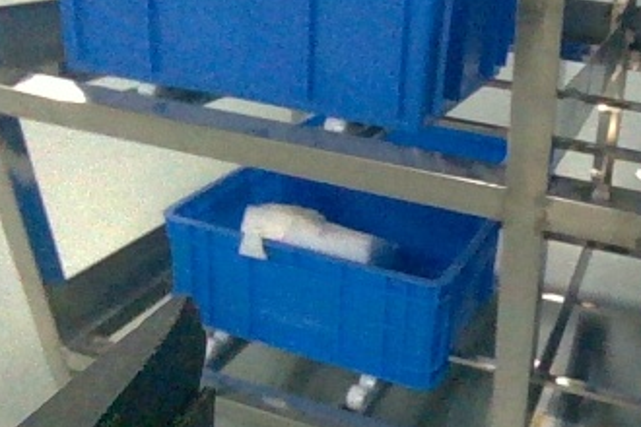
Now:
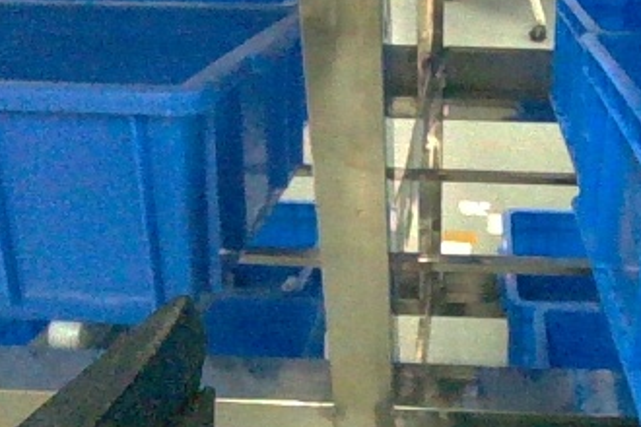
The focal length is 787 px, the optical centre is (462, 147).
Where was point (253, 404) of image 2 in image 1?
[452, 180]
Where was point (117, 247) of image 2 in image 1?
[379, 67]
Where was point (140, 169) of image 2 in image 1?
[404, 13]
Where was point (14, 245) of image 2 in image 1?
[315, 59]
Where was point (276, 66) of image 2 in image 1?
out of view
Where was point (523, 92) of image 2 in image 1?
out of view
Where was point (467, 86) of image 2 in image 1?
out of view
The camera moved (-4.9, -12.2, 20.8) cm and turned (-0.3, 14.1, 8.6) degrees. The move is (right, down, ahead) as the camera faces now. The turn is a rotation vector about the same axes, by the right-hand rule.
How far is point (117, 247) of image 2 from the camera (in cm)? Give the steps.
Match in image 1: (379, 67)
Lens distortion: small
Without the rotation = (379, 67) rotated by (0.3, -14.1, -8.6) degrees = (162, 87)
Parallax in y = 87 − 247 = -160 px
Pixels from centre = 87 − 147 = -60 px
Depth = (focal length × move down − pixels from centre × move ahead) / parallax = (787 × (-12.2) − (-60) × 20.8) / (-160) = (-9601.4 − (-1248)) / (-160) = -8353.4 / (-160) = 52.2 cm
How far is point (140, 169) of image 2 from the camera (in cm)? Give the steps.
Match in image 1: (404, 13)
Lens distortion: small
Without the rotation = (404, 13) rotated by (0.3, -14.1, -8.6) degrees = (181, 27)
Parallax in y = 27 − 169 = -142 px
Pixels from centre = 27 − 147 = -120 px
Depth = (focal length × move down − pixels from centre × move ahead) / parallax = (787 × (-12.2) − (-120) × 20.8) / (-142) = (-9601.4 − (-2496)) / (-142) = -7105.4 / (-142) = 50.0 cm
